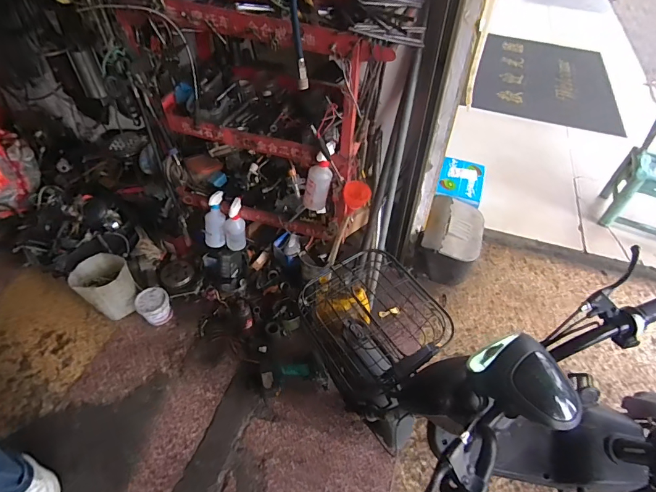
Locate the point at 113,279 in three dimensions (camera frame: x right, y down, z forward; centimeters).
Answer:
(-81.7, 12.8, 155.9)

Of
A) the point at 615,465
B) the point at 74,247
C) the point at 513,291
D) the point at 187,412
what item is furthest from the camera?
the point at 513,291

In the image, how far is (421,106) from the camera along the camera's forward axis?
121.6 cm

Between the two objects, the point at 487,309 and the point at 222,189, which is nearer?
the point at 222,189

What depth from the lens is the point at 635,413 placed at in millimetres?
1094

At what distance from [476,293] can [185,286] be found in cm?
120.4

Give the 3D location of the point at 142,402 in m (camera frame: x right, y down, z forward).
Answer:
(-0.622, 0.531, 1.366)

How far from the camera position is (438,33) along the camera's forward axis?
1.094 metres

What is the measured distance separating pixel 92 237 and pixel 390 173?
3.780 ft

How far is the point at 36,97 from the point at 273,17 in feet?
4.853

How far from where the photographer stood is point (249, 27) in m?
0.962

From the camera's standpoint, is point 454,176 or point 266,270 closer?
point 266,270

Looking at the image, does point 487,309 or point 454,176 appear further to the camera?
point 454,176

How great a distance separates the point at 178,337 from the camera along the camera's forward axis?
5.011 ft

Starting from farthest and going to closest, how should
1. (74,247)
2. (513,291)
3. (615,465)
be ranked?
(513,291) → (74,247) → (615,465)

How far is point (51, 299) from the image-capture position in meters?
1.617

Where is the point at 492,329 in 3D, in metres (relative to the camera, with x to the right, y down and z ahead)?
(0.660, 0.334, 1.545)

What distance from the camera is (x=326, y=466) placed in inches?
48.87

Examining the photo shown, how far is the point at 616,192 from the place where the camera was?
1766 mm

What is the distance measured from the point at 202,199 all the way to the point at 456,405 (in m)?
1.134

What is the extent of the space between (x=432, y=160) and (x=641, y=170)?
3.332 ft

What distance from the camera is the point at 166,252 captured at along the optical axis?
1.717 meters

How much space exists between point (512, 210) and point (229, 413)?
1730 millimetres
